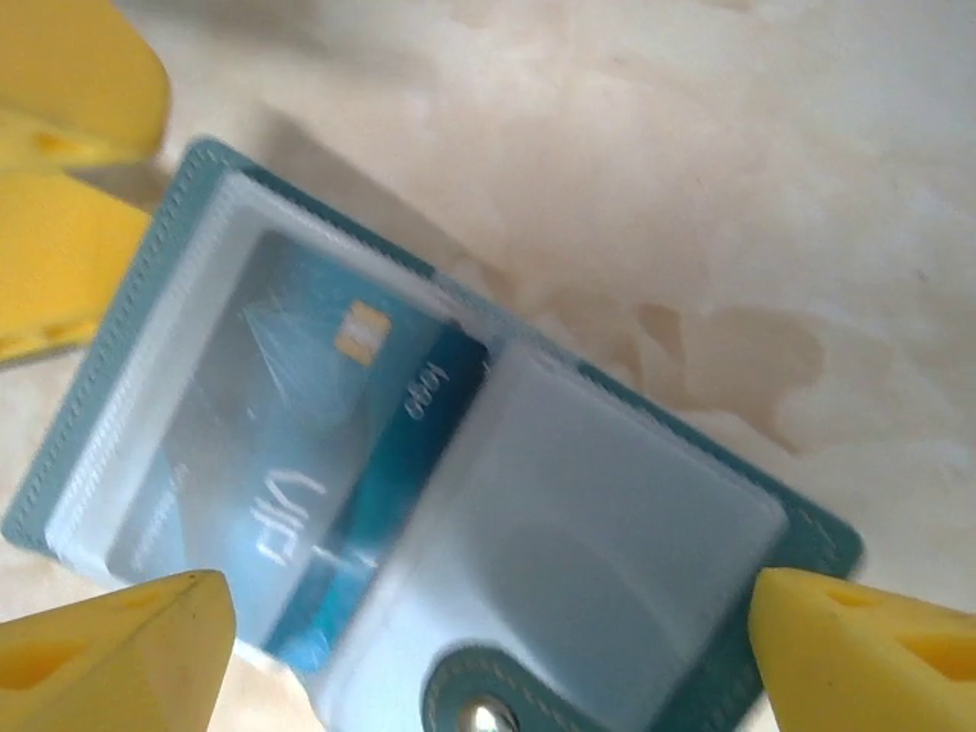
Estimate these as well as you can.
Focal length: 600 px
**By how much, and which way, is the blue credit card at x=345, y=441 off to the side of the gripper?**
left 1.2 inches

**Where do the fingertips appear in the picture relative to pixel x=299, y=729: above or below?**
above

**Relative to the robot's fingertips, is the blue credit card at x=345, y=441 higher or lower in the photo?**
higher

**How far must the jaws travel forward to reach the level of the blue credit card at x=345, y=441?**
1.6 inches

